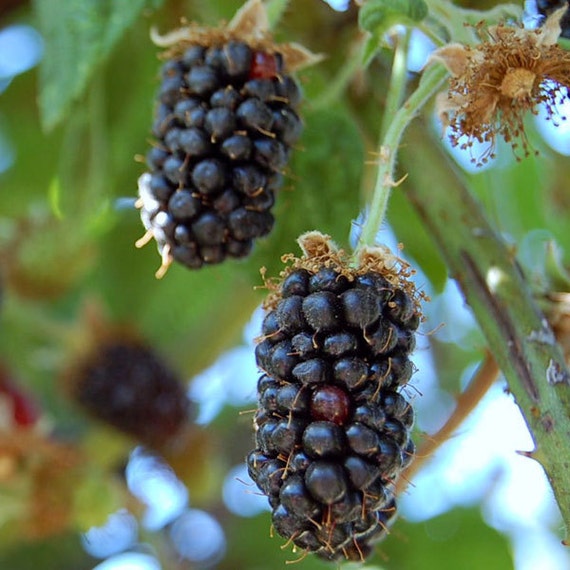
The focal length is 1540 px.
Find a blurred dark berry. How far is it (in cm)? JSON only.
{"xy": [131, 391], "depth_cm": 26.1}
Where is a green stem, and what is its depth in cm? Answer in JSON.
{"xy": [393, 147], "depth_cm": 16.7}
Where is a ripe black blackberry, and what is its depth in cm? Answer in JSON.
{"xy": [334, 397], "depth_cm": 15.1}
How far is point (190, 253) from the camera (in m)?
0.180
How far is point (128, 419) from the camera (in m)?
0.260
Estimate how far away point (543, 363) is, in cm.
15.8
